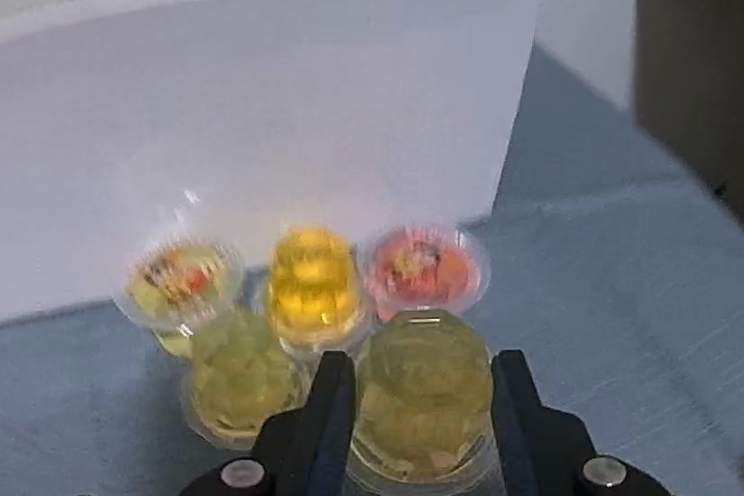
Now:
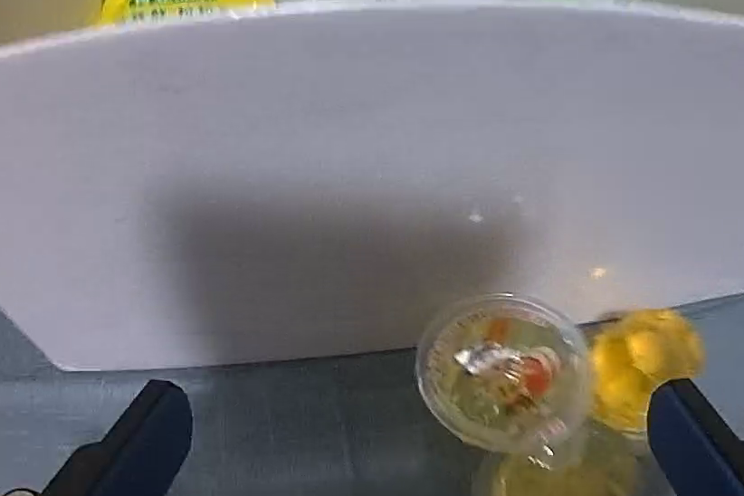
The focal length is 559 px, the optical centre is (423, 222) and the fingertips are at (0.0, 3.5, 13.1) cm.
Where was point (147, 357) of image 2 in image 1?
out of view
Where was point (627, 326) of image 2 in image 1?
[291, 243]
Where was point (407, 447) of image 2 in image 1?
[134, 361]
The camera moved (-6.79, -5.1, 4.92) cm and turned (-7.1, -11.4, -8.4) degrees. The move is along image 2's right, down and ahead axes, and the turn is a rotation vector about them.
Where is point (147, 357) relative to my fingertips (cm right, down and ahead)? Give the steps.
In image 1: out of view, so can't triangulate
Estimated depth ≈ 14.9 cm
Right of the camera ≈ -8.2 cm
Down from the camera ≈ 4.0 cm
From the fingertips = (right, down, depth) − fingertips = (-8.2, 4.0, 14.9) − (0.0, 3.5, 13.1) = (-8.2, 0.5, 1.8) cm
Between the fingers? no
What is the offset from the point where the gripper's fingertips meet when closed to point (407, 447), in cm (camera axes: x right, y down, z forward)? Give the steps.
In image 1: (134, 361)
Lens distortion: large, but it mostly cancels out here
With the camera's turn undone = (134, 361) rotated by (7.1, 11.4, 8.4) degrees = (256, 250)
Parallax in y = 250 − 447 = -197 px
Pixels from centre = 250 − 222 = 28 px
Depth = (focal length × move down − pixels from centre × move ahead) / parallax = (559 × (-5.1) − 28 × 4.92) / (-197) = (-2850.9 − 137.76) / (-197) = -2988.66 / (-197) = 15.2 cm
Right of the camera ≈ -0.5 cm
Down from the camera ≈ 6.5 cm
From the fingertips = (right, down, depth) − fingertips = (-0.5, 6.5, 15.2) − (0.0, 3.5, 13.1) = (-0.5, 3.0, 2.1) cm
Between the fingers? no
